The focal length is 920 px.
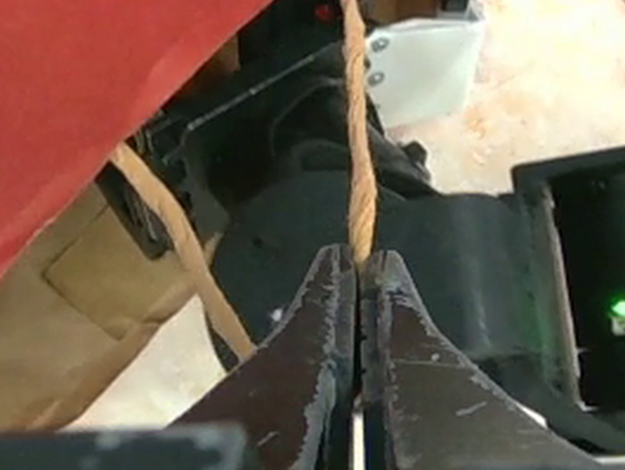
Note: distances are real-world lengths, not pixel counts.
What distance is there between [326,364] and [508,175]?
33.4 centimetres

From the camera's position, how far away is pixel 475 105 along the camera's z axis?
1.380 feet

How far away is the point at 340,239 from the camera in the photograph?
204mm

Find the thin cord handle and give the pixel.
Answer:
[357, 128]

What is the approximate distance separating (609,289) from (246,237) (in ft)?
0.33

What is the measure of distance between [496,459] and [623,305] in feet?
0.73

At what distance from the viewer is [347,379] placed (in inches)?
3.84

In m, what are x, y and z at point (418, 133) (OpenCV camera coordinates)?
(0.048, -0.046, 0.412)

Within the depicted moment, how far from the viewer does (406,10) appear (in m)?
0.31

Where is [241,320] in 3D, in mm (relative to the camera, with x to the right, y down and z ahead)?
(-16, 19, 210)

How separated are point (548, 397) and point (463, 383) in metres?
0.14

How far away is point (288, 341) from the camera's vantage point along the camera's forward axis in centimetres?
10.5

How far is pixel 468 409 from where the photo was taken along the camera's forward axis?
0.09 meters

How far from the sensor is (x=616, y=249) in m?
0.24

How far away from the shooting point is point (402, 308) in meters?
0.12
